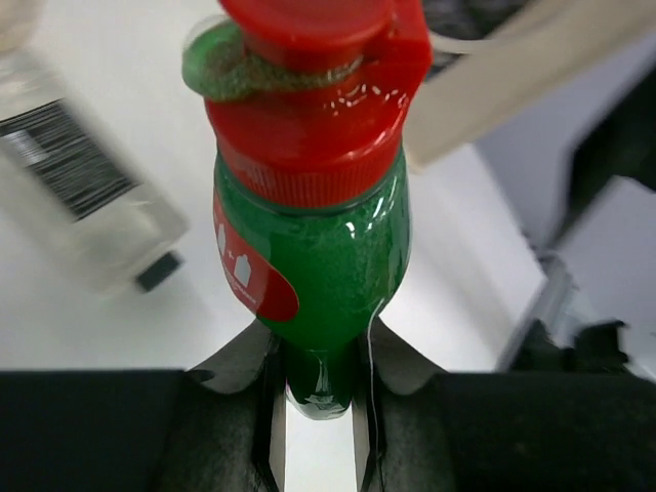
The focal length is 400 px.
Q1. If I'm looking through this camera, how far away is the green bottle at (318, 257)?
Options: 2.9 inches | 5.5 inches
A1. 2.9 inches

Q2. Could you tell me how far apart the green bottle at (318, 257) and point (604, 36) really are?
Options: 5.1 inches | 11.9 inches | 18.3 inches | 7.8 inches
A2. 18.3 inches

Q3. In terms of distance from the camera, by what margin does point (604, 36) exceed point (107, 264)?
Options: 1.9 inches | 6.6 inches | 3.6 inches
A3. 3.6 inches

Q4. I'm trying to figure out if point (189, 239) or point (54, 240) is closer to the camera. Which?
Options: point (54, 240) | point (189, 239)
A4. point (54, 240)

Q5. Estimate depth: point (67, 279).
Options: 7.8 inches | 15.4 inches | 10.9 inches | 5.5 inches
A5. 10.9 inches

